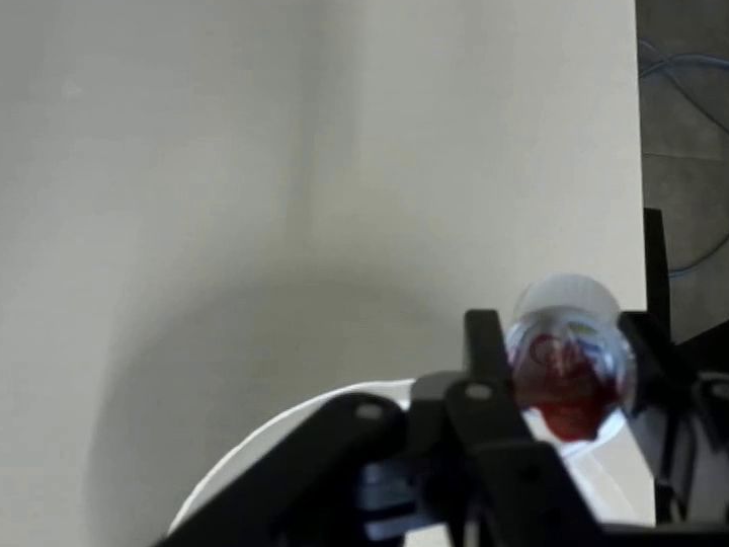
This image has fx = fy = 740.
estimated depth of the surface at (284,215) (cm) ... 30.2
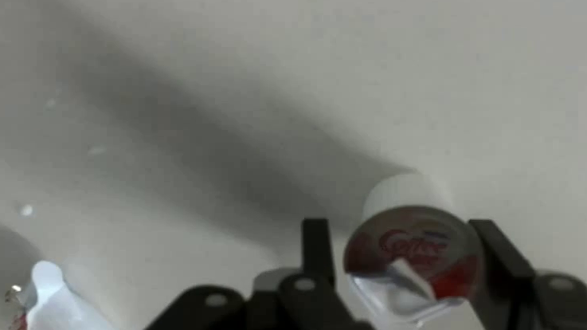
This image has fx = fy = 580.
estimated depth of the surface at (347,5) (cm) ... 15.4
